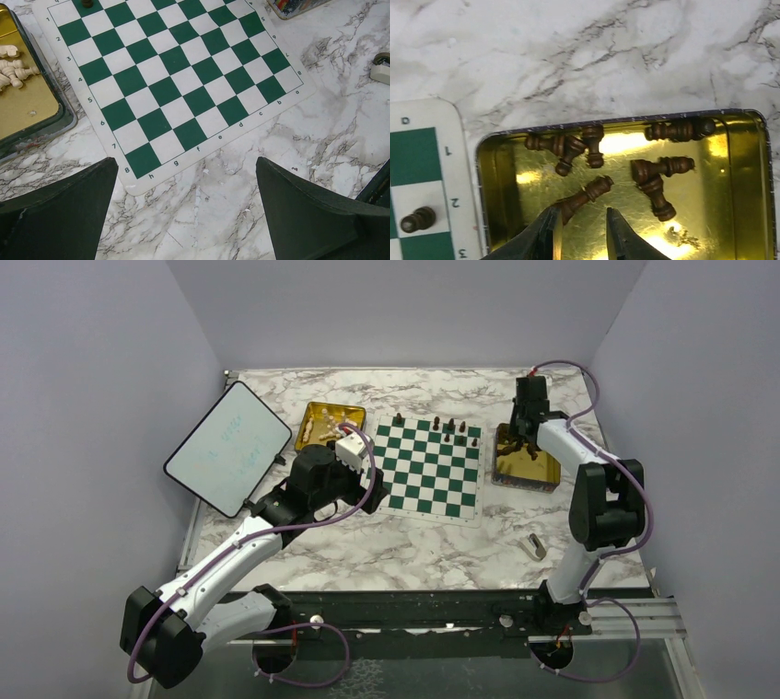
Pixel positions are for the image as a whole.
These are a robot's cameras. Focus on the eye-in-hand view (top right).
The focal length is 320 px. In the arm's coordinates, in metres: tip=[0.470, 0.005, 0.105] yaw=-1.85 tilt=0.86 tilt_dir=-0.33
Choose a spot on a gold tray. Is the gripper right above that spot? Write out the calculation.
Gold tray: at (720, 231)
Going straight down, the gripper lands at: (581, 200)
Error right in the picture ~ 0.104 m
Error up in the picture ~ -0.026 m
Picture right, in the arm's axes = (cos(yaw), sin(yaw)) = (cos(-1.85), sin(-1.85)) = (-0.276, -0.961)
Picture up, in the arm's axes = (-sin(yaw), cos(yaw)) = (0.961, -0.276)
Move = error right * picture right + error up * picture up = 0.104 * (-0.276, -0.961) + (-0.026) * (0.961, -0.276) = (-0.054, -0.093) m
New position = tip + move = (0.470, 0.005) + (-0.054, -0.093) = (0.416, -0.088) m
Length of the move = sqrt((-0.054)**2 + (-0.093)**2) = 0.108 m
Lined up (within 0.02 m)? 0.108 >= 0.02, so no
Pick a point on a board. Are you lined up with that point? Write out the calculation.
Board: at (419, 155)
Going straight down, the gripper lands at: (581, 200)
Error right in the picture ~ -0.113 m
Error up in the picture ~ 0.033 m
Picture right, in the arm's axes = (cos(yaw), sin(yaw)) = (cos(-1.85), sin(-1.85)) = (-0.276, -0.961)
Picture up, in the arm's axes = (-sin(yaw), cos(yaw)) = (0.961, -0.276)
Move = error right * picture right + error up * picture up = -0.113 * (-0.276, -0.961) + 0.033 * (0.961, -0.276) = (0.063, 0.099) m
New position = tip + move = (0.470, 0.005) + (0.063, 0.099) = (0.533, 0.104) m
Length of the move = sqrt(0.063**2 + 0.099**2) = 0.117 m
Lined up (within 0.02 m)? 0.117 >= 0.02, so no
